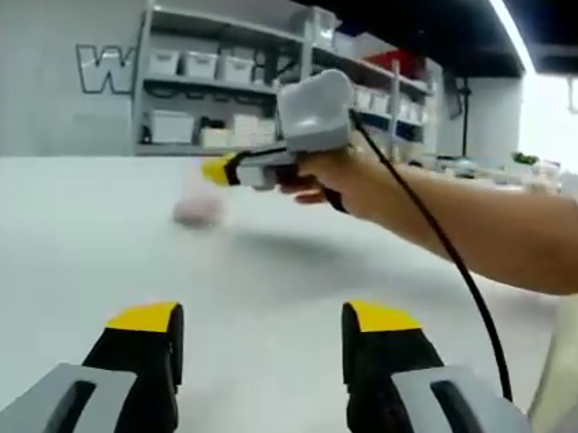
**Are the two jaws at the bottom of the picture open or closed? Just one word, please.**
Open

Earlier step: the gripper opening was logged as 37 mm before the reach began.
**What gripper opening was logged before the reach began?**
The gripper opening was logged as 37 mm.

**Estimate depth: the point at (329, 347).**
17.3 cm

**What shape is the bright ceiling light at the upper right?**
A long, thin straight strip

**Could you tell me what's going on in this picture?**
A person's arm reaches in from the right, holding a grey gripper device with a yellow tip and a black cable over a white table. A blurry pinkish object is near the tip, and shelves loaded with bins stand against the back wall. Another pair of yellow-tipped jaws shows at the bottom of the view.

**Judging by depth only, is the point near (198, 209) nearer to the viewer than the point at (305, 28)? Write 1 for yes and 0 for no.**
1

